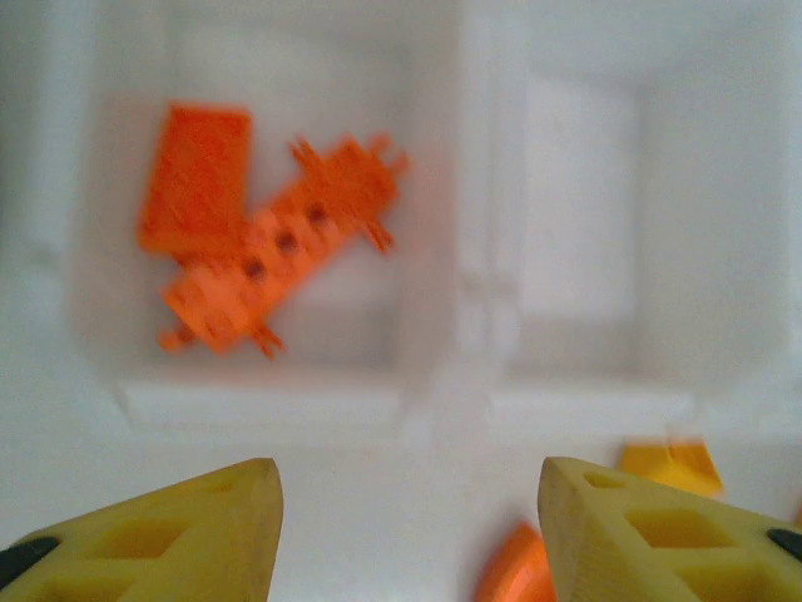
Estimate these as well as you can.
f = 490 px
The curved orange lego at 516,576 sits 21.0 centimetres from the camera.
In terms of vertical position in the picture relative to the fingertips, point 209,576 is further down.
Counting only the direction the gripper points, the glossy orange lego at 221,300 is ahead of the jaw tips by 9.4 centimetres.
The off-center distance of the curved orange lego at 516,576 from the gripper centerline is 4.7 centimetres to the right.
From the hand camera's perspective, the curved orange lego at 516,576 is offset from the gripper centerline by 12.6 centimetres down.
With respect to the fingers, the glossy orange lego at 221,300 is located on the left.
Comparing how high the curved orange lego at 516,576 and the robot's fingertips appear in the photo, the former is lower.
